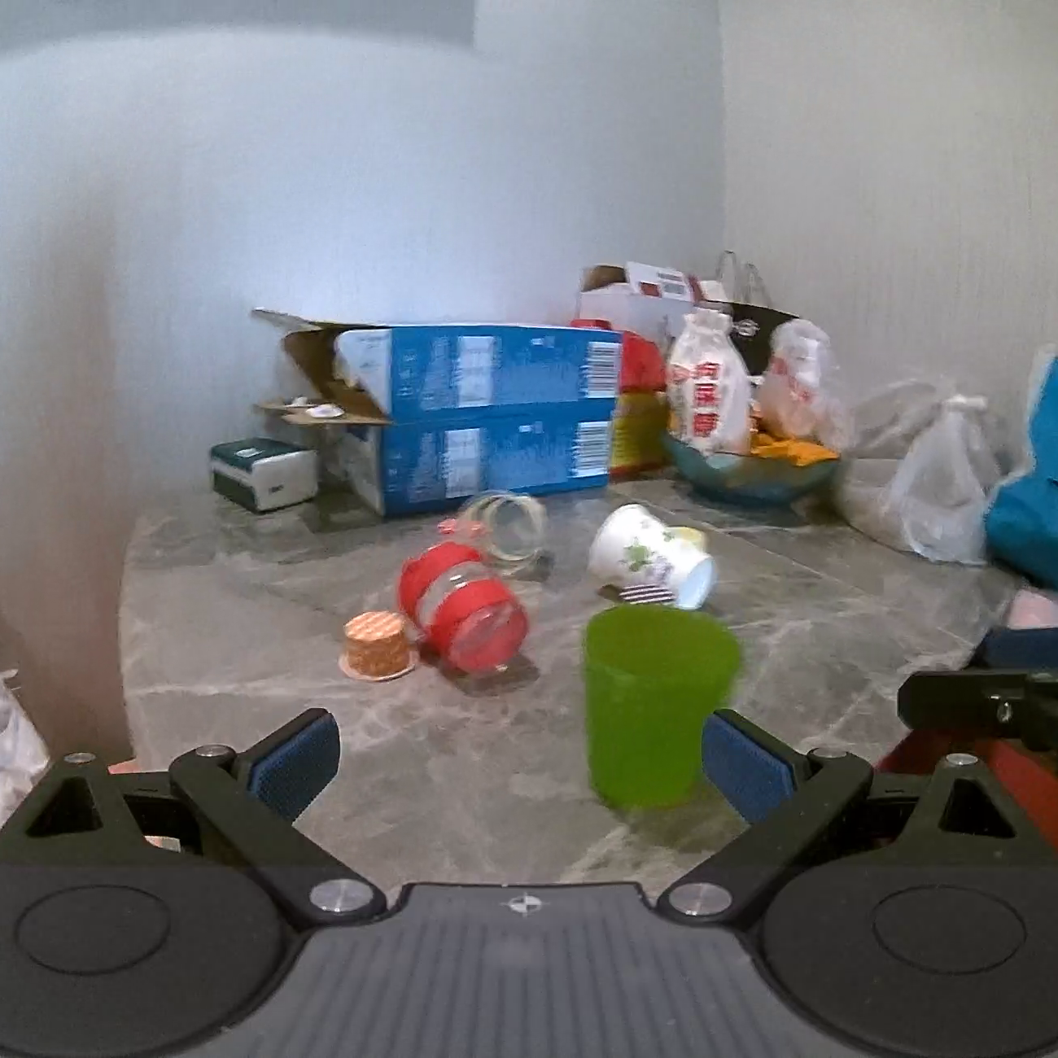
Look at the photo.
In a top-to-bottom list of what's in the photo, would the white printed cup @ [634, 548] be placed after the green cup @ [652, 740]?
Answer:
no
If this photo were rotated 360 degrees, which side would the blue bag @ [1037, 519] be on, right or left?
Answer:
right
